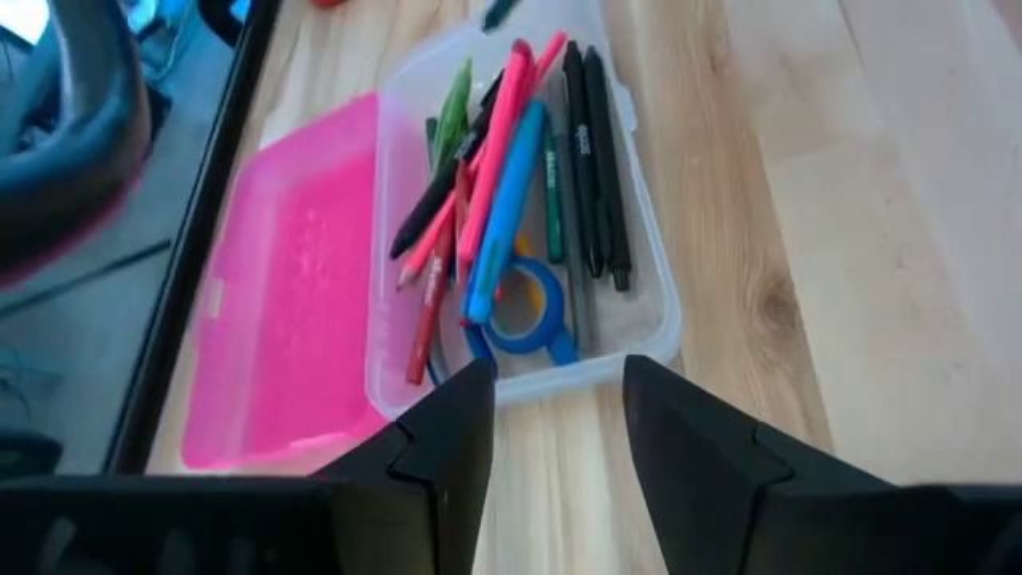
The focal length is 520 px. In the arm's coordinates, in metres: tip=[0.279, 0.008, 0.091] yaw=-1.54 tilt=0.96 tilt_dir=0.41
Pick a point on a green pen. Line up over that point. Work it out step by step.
Green pen: pixel (554, 233)
Where the gripper would land: (673, 465)
Error right in the picture: about -0.036 m
Error up in the picture: about 0.104 m
Picture right, in the arm's axes = (cos(yaw), sin(yaw)) = (cos(-1.54), sin(-1.54)) = (0.031, -1.000)
Picture up, in the arm's axes = (-sin(yaw), cos(yaw)) = (1.000, 0.031)
Move = error right * picture right + error up * picture up = -0.036 * (0.031, -1.000) + 0.104 * (1.000, 0.031) = (0.103, 0.039) m
Target = tip + move = (0.279, 0.008) + (0.103, 0.039) = (0.382, 0.047) m
Distance to move = sqrt(0.103^2 + 0.039^2) = 0.110 m
Already lined up (within 0.02 m)? 0.110 >= 0.02, so no
